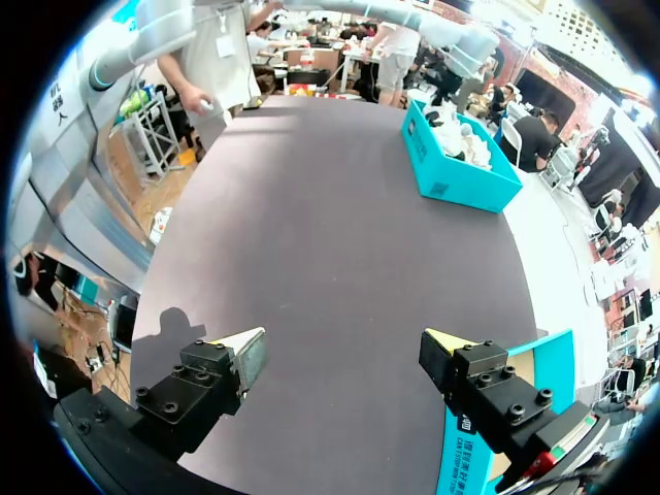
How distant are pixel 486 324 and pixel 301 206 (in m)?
0.492

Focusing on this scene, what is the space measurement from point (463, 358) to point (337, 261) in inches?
14.02

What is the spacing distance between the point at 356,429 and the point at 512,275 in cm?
52.8

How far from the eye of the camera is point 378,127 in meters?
0.692

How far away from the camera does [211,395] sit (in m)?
0.050

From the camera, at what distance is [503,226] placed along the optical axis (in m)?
0.546

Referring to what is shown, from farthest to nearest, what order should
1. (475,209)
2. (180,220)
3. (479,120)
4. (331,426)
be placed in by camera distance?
(479,120)
(475,209)
(180,220)
(331,426)

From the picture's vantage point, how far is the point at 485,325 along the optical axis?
1.273 feet

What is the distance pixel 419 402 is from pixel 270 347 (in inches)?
11.01

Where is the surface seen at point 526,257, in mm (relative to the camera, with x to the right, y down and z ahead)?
(574, 12, 510)

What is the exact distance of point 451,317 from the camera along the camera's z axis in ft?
1.279

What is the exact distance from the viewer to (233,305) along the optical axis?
347 millimetres

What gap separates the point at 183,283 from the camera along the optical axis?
0.346 meters

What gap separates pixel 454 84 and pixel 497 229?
0.466 meters

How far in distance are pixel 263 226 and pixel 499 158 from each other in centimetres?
73.2

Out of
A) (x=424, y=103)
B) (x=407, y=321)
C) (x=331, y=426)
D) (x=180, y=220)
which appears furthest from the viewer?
(x=424, y=103)

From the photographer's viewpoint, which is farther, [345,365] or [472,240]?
[472,240]

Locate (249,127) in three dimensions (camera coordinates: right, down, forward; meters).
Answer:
(-0.337, -0.443, 0.615)

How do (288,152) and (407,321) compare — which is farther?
(288,152)

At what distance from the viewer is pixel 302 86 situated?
5.238 feet

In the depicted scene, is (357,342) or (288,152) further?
(288,152)

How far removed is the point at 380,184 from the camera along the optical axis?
0.536 meters

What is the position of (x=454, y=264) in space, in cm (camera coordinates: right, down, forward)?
(24.9, 2.5, 45.1)
